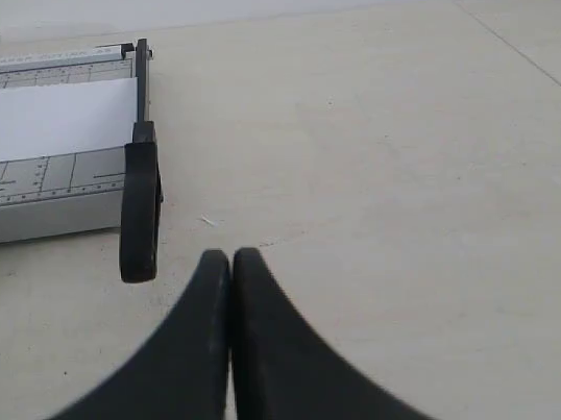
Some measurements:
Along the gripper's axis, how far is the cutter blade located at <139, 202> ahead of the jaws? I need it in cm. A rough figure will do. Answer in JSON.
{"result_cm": 17}
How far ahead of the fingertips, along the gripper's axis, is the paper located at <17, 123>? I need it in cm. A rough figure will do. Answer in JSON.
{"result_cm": 31}
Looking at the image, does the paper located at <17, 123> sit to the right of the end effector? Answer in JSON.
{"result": false}
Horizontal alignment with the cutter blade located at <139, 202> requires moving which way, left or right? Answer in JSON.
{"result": "left"}
